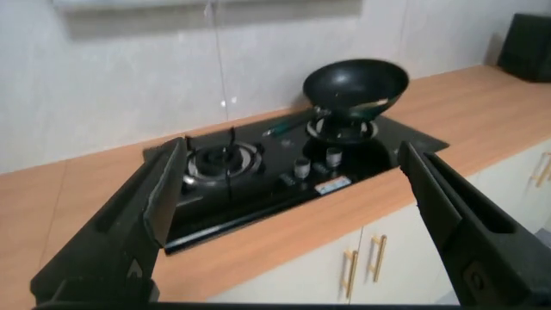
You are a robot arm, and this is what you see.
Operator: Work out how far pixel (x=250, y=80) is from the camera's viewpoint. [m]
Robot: Pixel (x=250, y=80) sits about 0.916 metres away.
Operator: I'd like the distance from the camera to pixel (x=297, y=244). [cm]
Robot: Roughly 47.9 centimetres from the viewpoint.
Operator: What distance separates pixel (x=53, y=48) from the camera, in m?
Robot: About 0.655 metres from the camera.
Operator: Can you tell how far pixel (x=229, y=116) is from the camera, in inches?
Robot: That's 37.0 inches.
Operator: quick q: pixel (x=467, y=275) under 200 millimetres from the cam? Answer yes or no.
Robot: Yes.
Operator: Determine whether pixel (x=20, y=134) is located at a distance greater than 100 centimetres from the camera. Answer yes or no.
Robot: No.
